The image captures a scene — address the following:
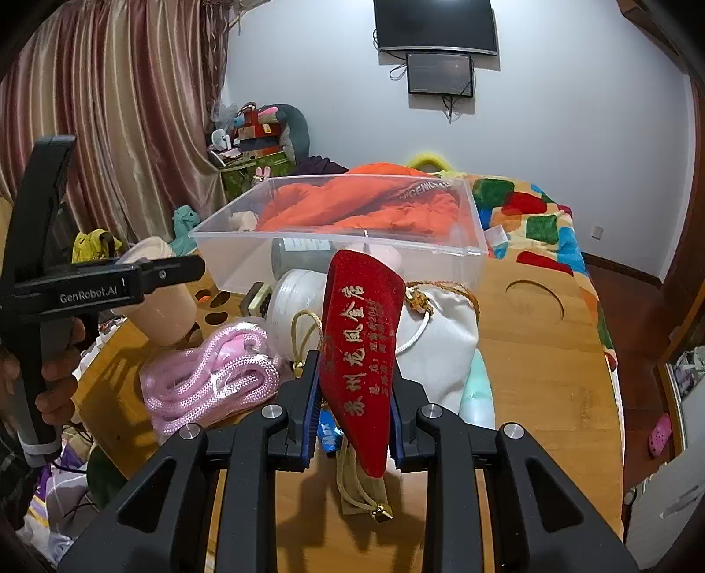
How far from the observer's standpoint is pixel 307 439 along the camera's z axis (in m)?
0.069

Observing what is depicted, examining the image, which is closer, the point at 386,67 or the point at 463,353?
the point at 463,353

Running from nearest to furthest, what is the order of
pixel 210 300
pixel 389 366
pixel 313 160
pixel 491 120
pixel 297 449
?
1. pixel 297 449
2. pixel 389 366
3. pixel 210 300
4. pixel 313 160
5. pixel 491 120

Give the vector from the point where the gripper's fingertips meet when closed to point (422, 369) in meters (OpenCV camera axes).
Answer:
(0.039, 0.005, 0.010)

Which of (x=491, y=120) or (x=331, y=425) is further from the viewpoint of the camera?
(x=491, y=120)

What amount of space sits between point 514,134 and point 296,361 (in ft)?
5.962

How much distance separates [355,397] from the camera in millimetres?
79

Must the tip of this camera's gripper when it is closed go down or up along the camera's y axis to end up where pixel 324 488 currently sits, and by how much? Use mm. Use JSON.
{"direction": "down", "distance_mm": 74}

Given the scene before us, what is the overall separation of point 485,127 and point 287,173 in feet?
4.546

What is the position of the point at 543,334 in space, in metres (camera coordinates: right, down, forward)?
(0.176, 0.037, 0.195)

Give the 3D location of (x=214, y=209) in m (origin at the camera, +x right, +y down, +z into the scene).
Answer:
(-0.988, -0.620, 1.794)

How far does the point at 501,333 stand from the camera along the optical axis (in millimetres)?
204

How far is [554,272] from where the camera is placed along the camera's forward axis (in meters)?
0.258

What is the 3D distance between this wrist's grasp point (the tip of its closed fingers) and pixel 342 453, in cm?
5.2

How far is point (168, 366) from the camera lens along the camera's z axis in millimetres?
166

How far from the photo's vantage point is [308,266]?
0.209 m

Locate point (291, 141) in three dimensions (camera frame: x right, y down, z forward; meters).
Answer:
(-0.393, -1.064, 1.677)

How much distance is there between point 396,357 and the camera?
0.457 ft

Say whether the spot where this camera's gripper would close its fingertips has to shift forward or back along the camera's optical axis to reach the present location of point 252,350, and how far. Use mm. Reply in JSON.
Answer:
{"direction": "forward", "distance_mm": 52}

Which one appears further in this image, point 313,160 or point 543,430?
point 313,160

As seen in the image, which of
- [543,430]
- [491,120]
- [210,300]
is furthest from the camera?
[491,120]

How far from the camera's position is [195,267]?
0.166 metres

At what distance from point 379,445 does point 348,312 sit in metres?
0.044

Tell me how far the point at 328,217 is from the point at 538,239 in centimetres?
56.6

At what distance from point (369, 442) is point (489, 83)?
185.4 cm

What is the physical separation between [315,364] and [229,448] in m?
0.047

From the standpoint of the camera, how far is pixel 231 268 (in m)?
0.240
